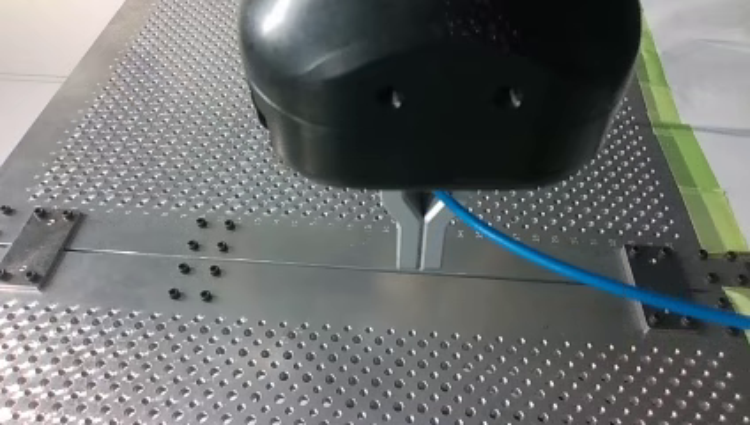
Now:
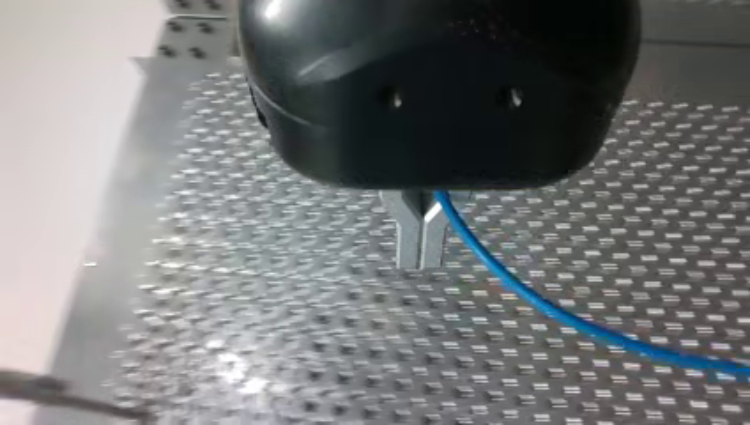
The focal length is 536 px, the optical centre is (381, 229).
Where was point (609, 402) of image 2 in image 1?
out of view
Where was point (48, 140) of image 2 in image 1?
out of view
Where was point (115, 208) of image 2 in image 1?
out of view
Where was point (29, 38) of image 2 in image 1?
out of view
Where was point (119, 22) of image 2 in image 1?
out of view
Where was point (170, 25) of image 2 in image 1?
out of view
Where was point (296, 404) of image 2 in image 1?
out of view
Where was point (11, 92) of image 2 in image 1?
out of view
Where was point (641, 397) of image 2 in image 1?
out of view
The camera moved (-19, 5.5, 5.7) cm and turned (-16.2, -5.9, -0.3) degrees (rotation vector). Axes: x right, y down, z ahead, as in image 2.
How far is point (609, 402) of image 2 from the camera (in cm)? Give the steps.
In image 1: out of view, so can't triangulate
Depth ≈ 35.1 cm
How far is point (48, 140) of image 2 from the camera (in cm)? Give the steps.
In image 1: out of view, so can't triangulate
Depth ≈ 47.2 cm
